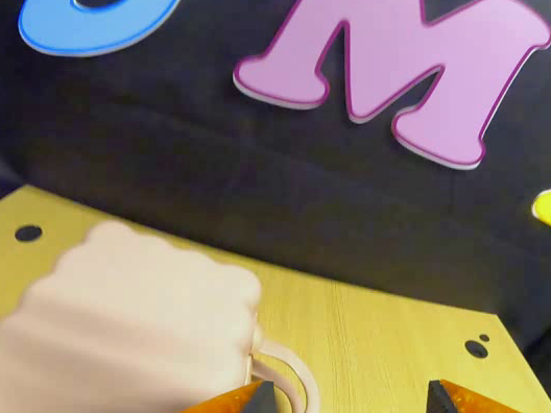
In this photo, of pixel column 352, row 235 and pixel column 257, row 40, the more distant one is pixel column 352, row 235.
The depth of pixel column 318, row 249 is 20.6 in.
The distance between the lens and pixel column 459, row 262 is 20.8 in.
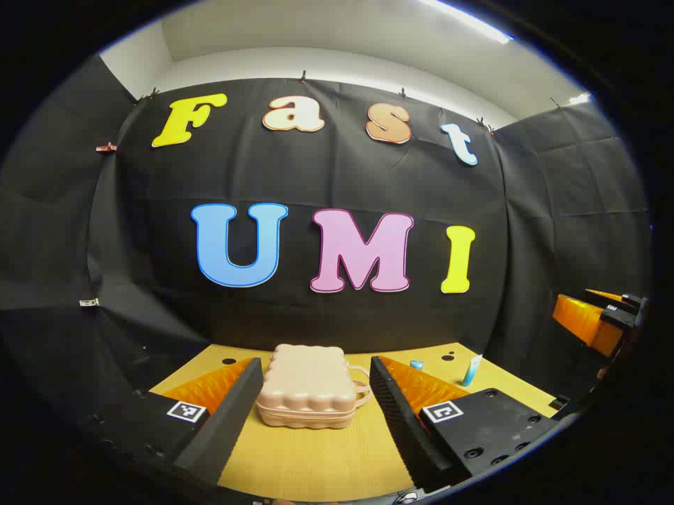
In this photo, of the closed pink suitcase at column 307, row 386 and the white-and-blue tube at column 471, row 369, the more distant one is the white-and-blue tube.
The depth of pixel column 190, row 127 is 25.9 in.
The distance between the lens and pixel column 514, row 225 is 34.4 in.
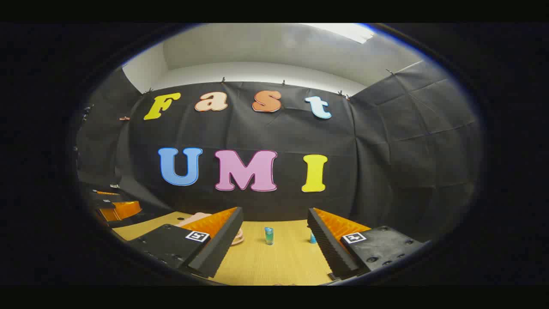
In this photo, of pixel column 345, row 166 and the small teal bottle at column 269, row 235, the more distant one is pixel column 345, row 166.
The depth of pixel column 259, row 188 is 29.7 in.
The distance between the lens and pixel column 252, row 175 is 29.5 in.
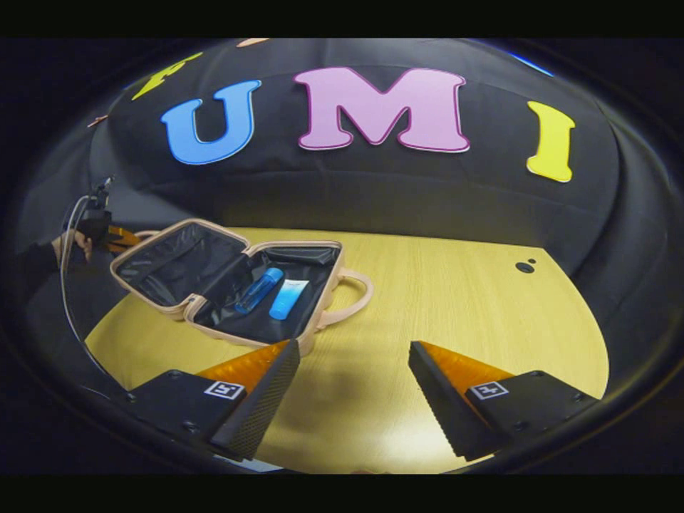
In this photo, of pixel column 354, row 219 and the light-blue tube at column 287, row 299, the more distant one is pixel column 354, row 219.
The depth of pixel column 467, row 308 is 13.6 in.
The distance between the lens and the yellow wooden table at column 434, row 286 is 16.1 in.
